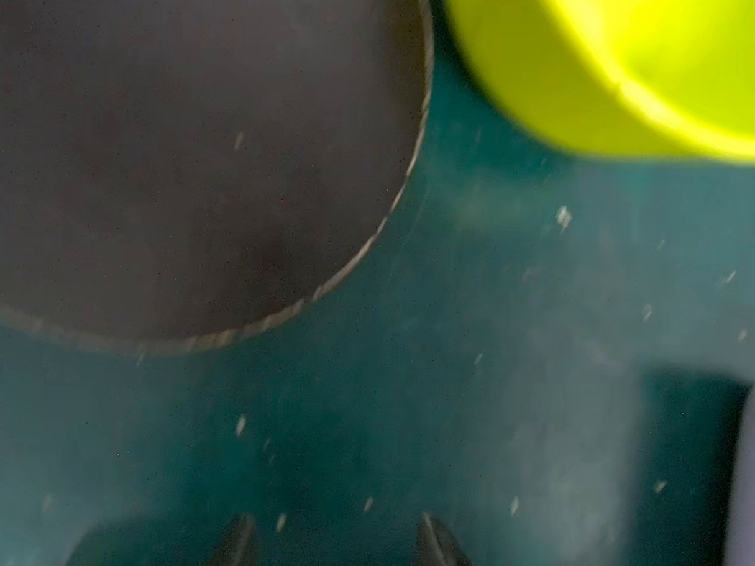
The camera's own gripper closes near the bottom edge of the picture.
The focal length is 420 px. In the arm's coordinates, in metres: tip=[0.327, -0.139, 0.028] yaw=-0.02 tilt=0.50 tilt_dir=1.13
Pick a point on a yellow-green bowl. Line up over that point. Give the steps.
Yellow-green bowl: pixel (729, 52)
Going straight down, the gripper lands at: (319, 500)
Gap right in the picture ~ 0.101 m
Gap up in the picture ~ 0.111 m
Picture right, in the arm's axes = (cos(yaw), sin(yaw)) = (cos(-0.02), sin(-0.02)) = (1.000, -0.020)
Picture up, in the arm's axes = (-sin(yaw), cos(yaw)) = (0.020, 1.000)
Move = gap right * picture right + gap up * picture up = 0.101 * (1.000, -0.020) + 0.111 * (0.020, 1.000) = (0.103, 0.109) m
Goal = tip + move = (0.327, -0.139) + (0.103, 0.109) = (0.430, -0.030) m
Distance to move = sqrt(0.103**2 + 0.109**2) = 0.150 m
Already lined up (within 0.02 m)? 0.150 >= 0.02, so no
